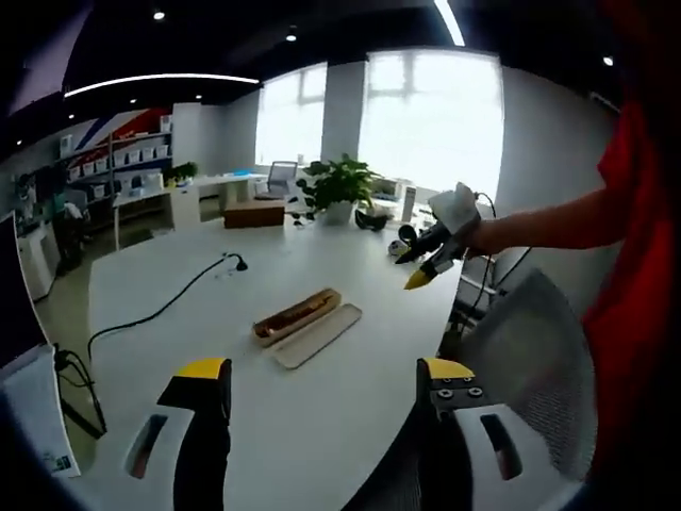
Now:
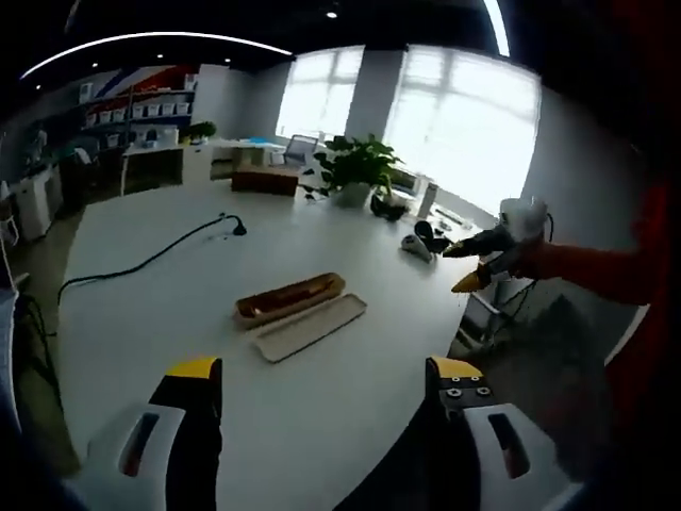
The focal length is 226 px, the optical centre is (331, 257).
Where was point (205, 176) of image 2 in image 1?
[196, 218]
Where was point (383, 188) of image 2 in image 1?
[364, 202]
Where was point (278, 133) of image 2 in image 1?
[258, 162]
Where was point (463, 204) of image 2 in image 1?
hidden
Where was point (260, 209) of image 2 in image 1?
[255, 242]
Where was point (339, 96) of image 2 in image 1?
[311, 115]
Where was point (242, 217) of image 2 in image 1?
[242, 254]
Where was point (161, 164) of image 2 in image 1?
[149, 209]
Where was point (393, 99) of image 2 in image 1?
[362, 110]
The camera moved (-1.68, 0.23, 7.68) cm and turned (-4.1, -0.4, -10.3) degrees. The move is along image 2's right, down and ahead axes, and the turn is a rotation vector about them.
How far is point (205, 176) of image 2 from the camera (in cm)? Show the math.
Same point in image 1: (196, 218)
Lens distortion: too large to triangulate
Depth ≈ 252.6 cm
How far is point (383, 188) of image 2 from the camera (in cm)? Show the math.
Same point in image 1: (364, 202)
Lens distortion: small
Corrected for the turn = (364, 202) rotated by (4.1, 0.4, 10.3) degrees = (377, 192)
Disparity in x = 377 − 383 = -6 px, too small to triangulate
Depth ≈ 109.9 cm
